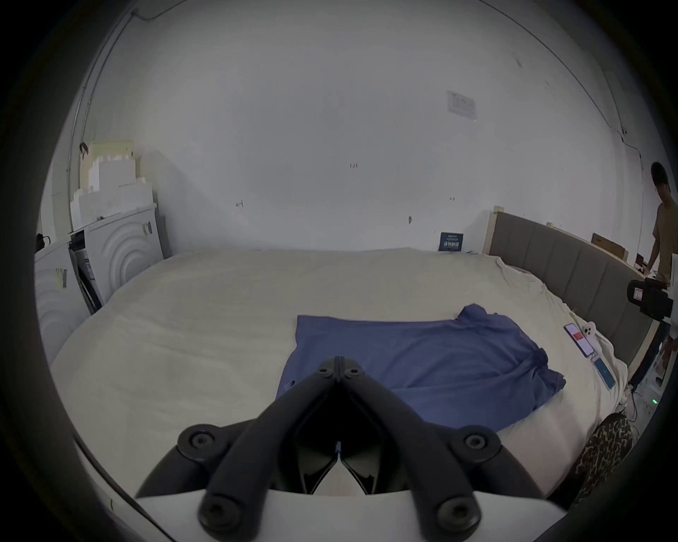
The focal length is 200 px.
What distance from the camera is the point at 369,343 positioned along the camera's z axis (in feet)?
1.428

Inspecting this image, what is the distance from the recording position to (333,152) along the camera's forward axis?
3.069ft

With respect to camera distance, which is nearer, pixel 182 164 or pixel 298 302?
pixel 298 302

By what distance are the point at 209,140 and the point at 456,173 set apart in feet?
4.869

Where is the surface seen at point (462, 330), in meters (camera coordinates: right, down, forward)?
(0.327, 0.156, 0.453)

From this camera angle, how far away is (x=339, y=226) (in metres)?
1.095

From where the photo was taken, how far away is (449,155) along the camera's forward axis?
0.935 meters

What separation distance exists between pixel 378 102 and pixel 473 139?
63.1 cm

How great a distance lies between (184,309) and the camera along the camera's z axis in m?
0.499

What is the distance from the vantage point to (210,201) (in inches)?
39.22

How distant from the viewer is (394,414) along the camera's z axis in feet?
0.191

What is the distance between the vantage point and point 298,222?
1.078 meters

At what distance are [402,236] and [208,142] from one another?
1.302 metres

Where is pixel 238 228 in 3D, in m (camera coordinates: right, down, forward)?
(-0.601, -0.258, 1.072)

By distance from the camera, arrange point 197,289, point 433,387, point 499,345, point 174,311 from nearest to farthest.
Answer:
point 433,387 → point 499,345 → point 174,311 → point 197,289

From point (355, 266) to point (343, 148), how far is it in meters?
0.633

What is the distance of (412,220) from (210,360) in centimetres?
113.7

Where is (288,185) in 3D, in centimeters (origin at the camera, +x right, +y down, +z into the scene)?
(-27.6, -46.6, 99.4)

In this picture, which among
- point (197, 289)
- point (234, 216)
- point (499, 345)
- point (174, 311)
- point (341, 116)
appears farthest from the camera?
point (234, 216)

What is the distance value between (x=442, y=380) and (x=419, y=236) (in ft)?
3.119

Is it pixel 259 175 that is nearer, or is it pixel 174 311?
pixel 174 311

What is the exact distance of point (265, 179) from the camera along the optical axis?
0.973 m

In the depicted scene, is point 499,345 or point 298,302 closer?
point 499,345
